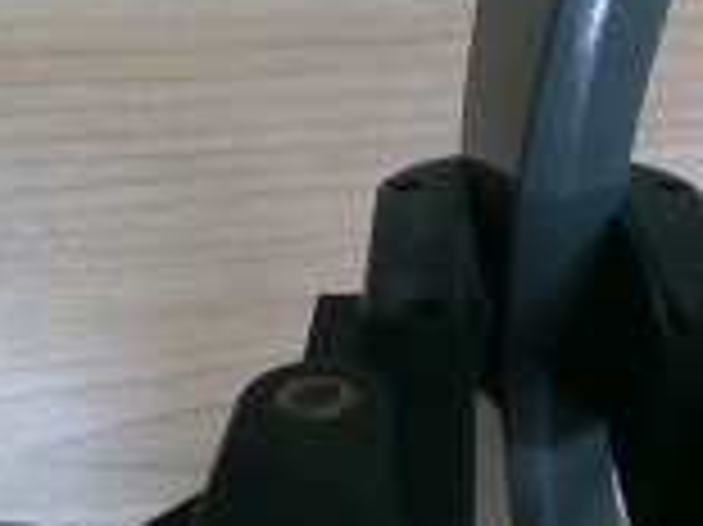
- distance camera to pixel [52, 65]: 0.188 meters
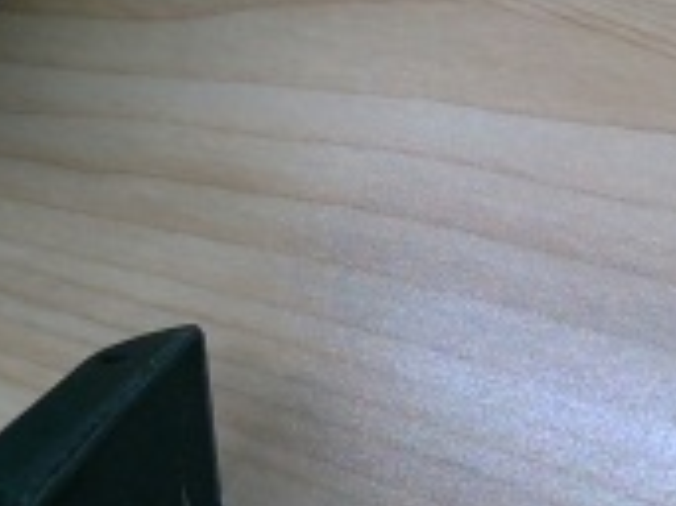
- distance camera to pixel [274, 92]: 0.135 meters
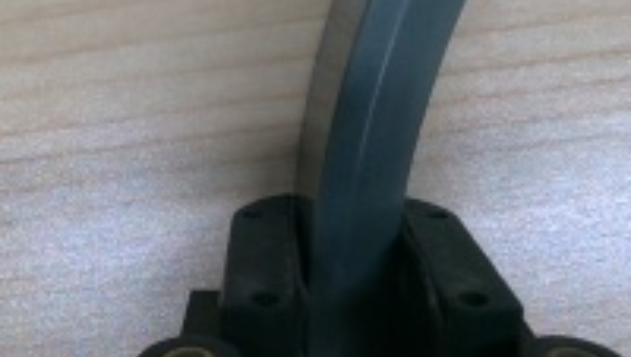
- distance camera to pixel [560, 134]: 0.105 meters
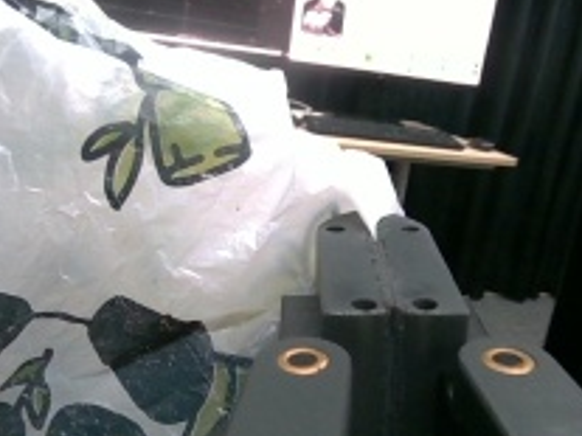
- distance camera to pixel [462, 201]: 2.319 meters
